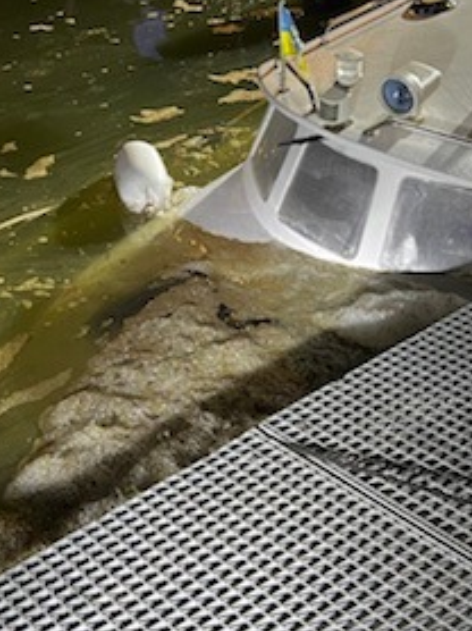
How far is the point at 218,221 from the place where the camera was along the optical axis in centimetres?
758

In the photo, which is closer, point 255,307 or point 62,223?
point 255,307

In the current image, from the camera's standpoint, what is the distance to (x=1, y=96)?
11.3m

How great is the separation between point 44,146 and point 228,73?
242 cm

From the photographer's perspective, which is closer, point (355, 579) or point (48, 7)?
point (355, 579)

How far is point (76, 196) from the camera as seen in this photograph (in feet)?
30.3

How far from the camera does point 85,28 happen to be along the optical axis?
13095mm

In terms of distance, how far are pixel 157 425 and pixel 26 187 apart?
399 centimetres

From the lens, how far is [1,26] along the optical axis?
1328 cm

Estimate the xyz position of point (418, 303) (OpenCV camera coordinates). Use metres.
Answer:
(1.08, -0.08, 6.43)

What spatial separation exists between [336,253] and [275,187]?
70cm

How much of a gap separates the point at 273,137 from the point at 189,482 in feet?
11.9

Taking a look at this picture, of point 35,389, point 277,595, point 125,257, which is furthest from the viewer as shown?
point 125,257

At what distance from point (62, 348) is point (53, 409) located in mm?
771

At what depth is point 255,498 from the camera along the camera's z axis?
3.83m

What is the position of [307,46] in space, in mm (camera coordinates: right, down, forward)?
(505, -1894, 7455)

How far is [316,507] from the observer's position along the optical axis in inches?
148

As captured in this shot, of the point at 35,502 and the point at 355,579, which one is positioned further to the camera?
the point at 35,502

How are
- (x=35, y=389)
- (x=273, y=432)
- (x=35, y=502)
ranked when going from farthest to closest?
(x=35, y=389)
(x=35, y=502)
(x=273, y=432)

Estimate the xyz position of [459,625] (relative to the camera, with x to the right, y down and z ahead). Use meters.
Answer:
(0.65, 0.89, 3.26)

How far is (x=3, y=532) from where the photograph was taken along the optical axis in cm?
563

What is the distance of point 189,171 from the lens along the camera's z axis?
9.41m

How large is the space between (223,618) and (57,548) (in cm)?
67
